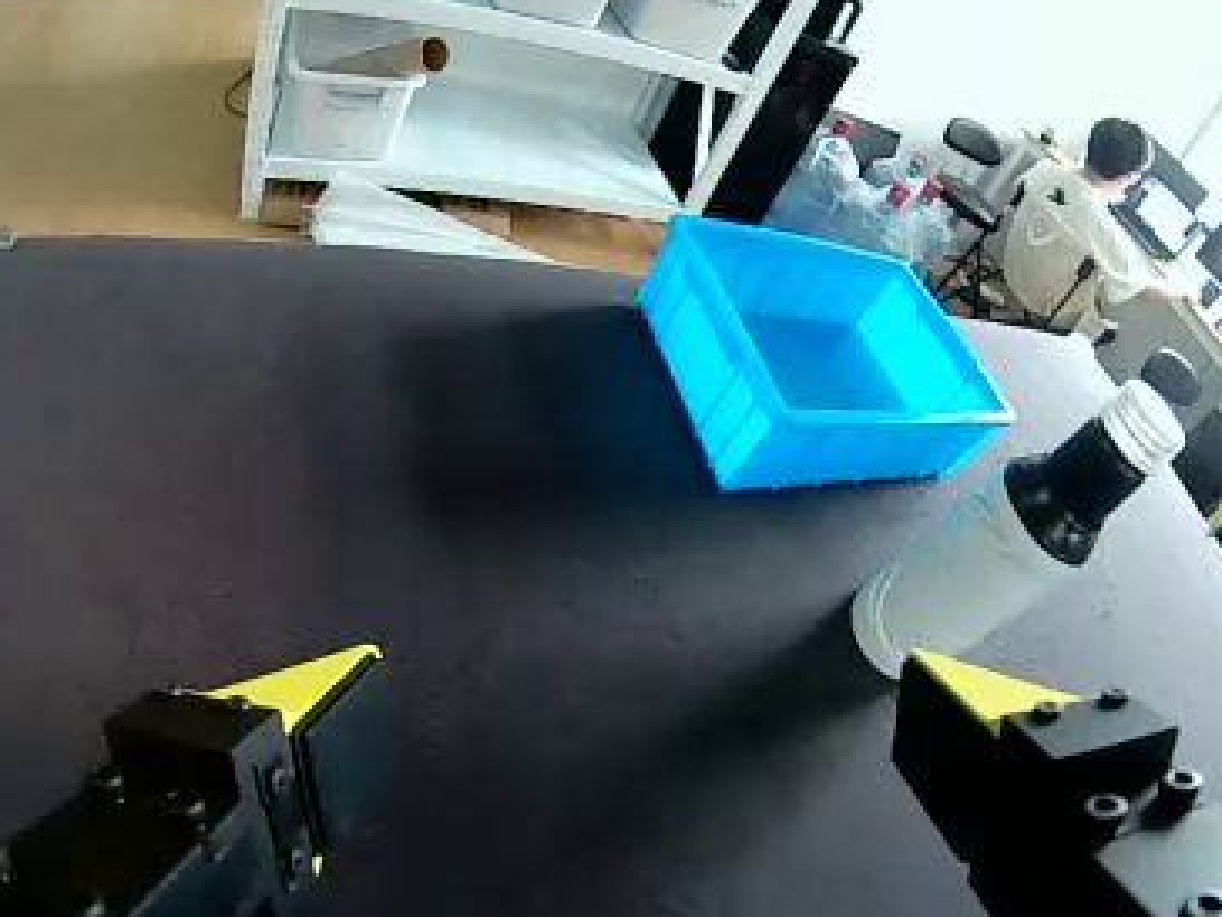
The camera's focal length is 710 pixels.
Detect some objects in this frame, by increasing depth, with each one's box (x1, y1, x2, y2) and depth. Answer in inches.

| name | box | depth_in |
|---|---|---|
| clear bottle | [853, 380, 1182, 679] | 11.0 |
| blue plastic bin | [641, 215, 1014, 490] | 20.2 |
| cardboard tube | [319, 37, 450, 77] | 50.3 |
| white storage bin | [272, 54, 426, 161] | 52.0 |
| white metal shelf | [265, 77, 682, 218] | 63.5 |
| office chair | [933, 118, 1007, 319] | 86.8 |

